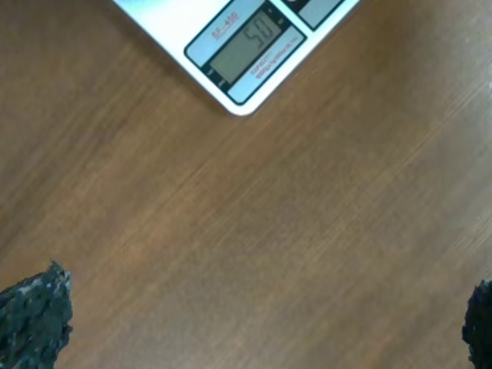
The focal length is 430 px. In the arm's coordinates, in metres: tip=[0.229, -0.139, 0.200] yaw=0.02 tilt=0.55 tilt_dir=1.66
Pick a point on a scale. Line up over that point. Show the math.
Scale: pixel (241, 23)
Spot straight below the gripper: (287, 222)
Offset right in the picture ~ -0.032 m
Offset up in the picture ~ 0.137 m
Picture right, in the arm's axes = (cos(yaw), sin(yaw)) = (cos(0.02), sin(0.02)) = (1.000, 0.020)
Picture up, in the arm's axes = (-sin(yaw), cos(yaw)) = (-0.020, 1.000)
Move = offset right * picture right + offset up * picture up = -0.032 * (1.000, 0.020) + 0.137 * (-0.020, 1.000) = (-0.035, 0.136) m
Goal = tip + move = (0.229, -0.139) + (-0.035, 0.136) = (0.194, -0.003) m
Distance to move = sqrt((-0.035)**2 + 0.136**2) = 0.140 m
Lined up before the move (within 0.02 m)? 0.140 >= 0.02, so no
